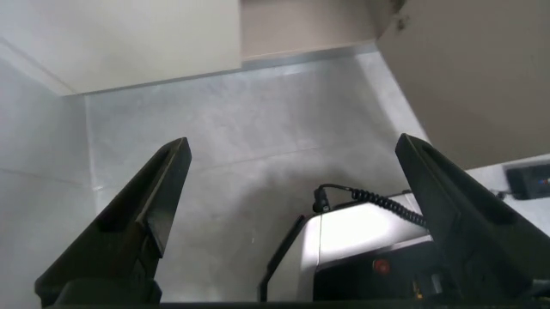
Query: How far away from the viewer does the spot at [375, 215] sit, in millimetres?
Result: 527 mm
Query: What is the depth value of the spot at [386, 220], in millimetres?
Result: 528 mm
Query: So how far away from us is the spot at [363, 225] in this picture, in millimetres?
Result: 525 mm
